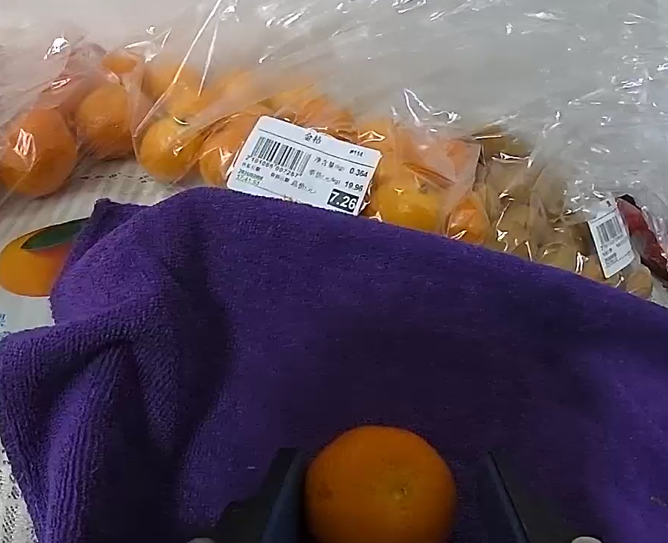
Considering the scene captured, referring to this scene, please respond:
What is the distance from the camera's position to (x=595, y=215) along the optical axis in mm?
205

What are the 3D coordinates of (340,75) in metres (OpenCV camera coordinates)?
(0.001, -0.094, 0.207)

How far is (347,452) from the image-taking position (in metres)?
0.104

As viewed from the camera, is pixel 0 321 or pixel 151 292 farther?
pixel 0 321

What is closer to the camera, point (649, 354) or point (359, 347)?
point (359, 347)

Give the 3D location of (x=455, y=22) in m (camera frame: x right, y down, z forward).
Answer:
(0.058, -0.134, 0.211)

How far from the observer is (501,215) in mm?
208

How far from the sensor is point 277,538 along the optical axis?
8.0 centimetres

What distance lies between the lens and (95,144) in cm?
19.4

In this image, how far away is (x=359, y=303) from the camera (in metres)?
0.157

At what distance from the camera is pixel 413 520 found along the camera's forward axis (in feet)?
0.305

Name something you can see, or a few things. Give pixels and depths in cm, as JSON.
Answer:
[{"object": "purple towel", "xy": [400, 333], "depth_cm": 15.9}]

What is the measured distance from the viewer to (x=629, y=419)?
16.2 centimetres

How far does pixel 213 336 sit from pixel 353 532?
71 millimetres

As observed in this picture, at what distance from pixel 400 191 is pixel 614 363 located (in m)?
0.123

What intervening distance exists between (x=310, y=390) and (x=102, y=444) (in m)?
0.070

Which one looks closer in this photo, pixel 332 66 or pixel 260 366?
pixel 260 366

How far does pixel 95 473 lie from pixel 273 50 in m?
0.187
